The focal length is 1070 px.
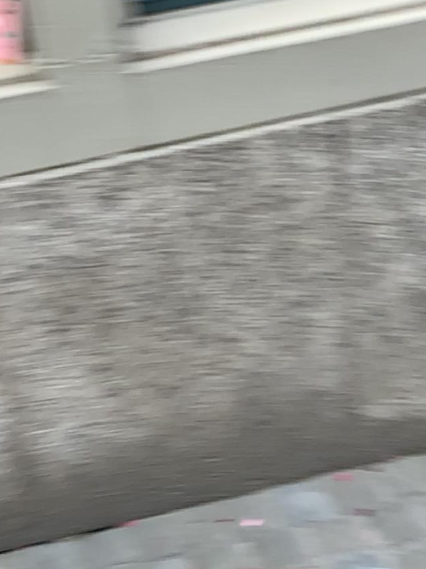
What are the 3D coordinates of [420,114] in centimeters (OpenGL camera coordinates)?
(36, 29, -181)

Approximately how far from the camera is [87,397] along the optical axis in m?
1.93

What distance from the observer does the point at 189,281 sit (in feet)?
6.10

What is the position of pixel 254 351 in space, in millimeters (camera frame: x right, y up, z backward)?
(76, -120, -1974)

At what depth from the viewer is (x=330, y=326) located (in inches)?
78.3

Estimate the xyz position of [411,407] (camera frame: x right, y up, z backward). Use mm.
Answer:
(391, -241, -2142)

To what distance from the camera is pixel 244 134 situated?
5.74ft

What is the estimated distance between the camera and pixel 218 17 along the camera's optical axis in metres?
1.71

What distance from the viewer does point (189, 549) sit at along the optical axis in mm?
2030

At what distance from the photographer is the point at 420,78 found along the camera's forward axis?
178 cm

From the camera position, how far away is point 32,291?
1.79 metres

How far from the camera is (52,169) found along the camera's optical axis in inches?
66.8
